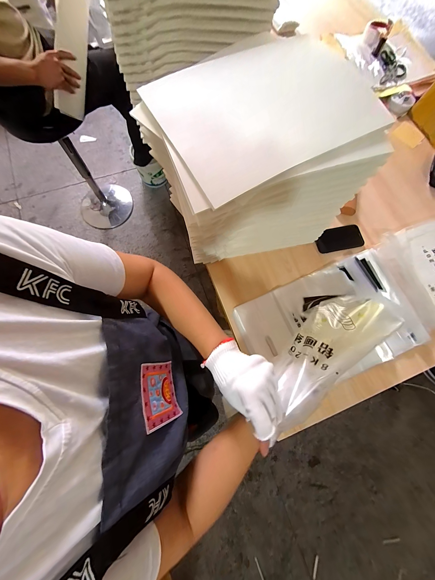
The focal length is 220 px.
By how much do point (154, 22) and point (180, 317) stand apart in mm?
658

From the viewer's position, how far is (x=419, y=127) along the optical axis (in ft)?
2.805

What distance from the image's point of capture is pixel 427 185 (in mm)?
778

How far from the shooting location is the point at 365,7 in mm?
1046

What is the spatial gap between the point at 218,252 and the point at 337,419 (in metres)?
1.577

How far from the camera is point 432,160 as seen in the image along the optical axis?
2.533 ft

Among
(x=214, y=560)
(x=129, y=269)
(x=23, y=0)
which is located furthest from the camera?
(x=23, y=0)

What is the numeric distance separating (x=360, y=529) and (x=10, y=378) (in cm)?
202.8

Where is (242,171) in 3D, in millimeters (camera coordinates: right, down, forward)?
(40, -187, 344)

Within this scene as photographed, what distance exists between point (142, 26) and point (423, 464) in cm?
242.7

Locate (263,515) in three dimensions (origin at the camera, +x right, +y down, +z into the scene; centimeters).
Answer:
(27.3, 134.1, 128.7)

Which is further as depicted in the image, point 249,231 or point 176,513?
point 249,231

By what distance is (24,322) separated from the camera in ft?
0.587

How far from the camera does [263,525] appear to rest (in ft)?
4.168

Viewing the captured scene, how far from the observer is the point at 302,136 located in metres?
0.355

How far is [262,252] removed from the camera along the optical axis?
667 mm

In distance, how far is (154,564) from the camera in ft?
0.783

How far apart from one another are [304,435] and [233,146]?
5.545 feet

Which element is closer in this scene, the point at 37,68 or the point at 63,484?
the point at 63,484

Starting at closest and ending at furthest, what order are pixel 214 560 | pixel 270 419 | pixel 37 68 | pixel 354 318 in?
1. pixel 270 419
2. pixel 354 318
3. pixel 37 68
4. pixel 214 560

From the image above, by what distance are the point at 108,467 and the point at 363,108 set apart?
629 mm

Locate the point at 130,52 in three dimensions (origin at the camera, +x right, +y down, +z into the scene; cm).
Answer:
(-21.4, -58.1, 53.0)

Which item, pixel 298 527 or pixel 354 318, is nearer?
pixel 354 318
